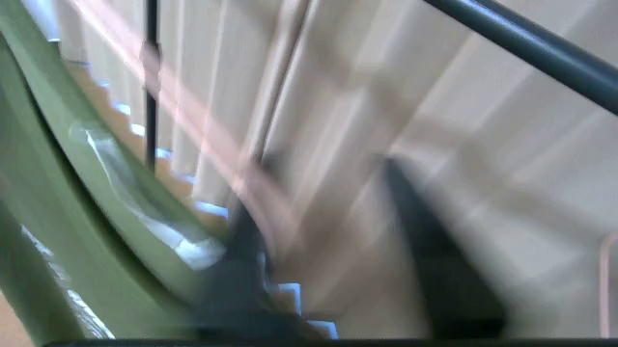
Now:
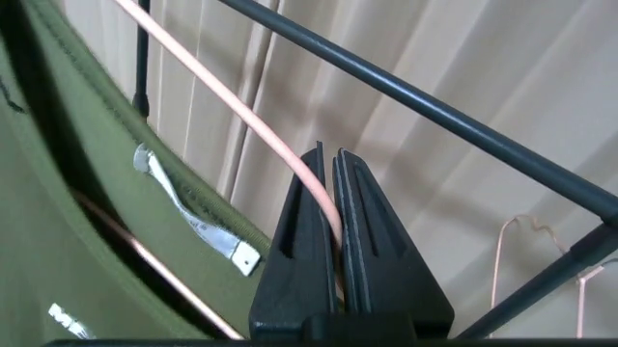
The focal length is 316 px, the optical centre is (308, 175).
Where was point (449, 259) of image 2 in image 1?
[509, 262]
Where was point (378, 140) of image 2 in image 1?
[441, 117]
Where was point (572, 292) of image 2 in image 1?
out of view
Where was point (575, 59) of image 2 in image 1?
out of view
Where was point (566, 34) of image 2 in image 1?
out of view
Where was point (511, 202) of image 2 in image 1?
[613, 207]
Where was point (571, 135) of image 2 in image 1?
out of view
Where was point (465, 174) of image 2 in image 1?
[556, 168]
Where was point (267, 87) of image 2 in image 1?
[304, 41]
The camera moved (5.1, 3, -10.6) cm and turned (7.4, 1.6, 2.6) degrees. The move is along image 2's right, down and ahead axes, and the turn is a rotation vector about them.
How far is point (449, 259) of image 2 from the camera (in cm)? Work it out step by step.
Match in image 1: (509, 262)
Lens distortion: small
Corrected for the turn = (509, 262) rotated by (-7.4, -1.6, -2.6) degrees = (510, 296)
Parallax in x = 510 − 449 = 61 px
Pixels from centre = 510 − 308 = 202 px
Depth = (focal length × move right − pixels from centre × move ahead) / parallax = (316 × 5.1 − 202 × (-10.6)) / 61 = (1611.6 − (-2141.2)) / 61 = 3752.8 / 61 = 61.5 cm
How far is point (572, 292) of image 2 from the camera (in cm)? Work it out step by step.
Match in image 1: out of view, so can't triangulate
Depth ≈ 52.0 cm
